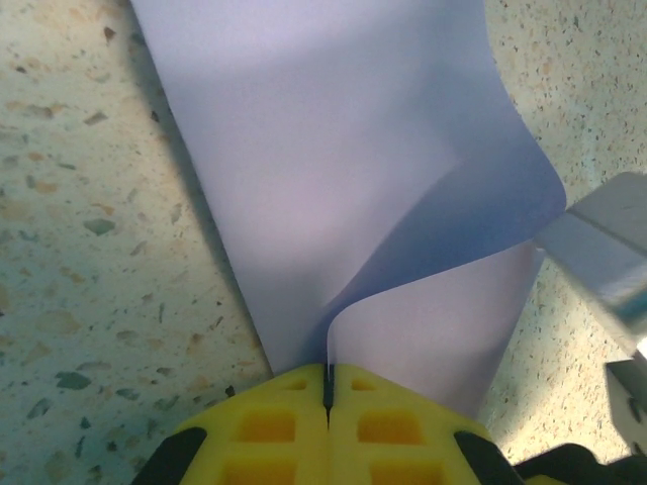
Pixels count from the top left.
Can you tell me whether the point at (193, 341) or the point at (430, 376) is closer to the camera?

point at (193, 341)

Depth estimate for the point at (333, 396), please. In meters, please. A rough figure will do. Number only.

0.07

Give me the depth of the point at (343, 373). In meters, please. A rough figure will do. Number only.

0.08

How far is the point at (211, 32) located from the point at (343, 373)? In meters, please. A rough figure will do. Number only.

0.07

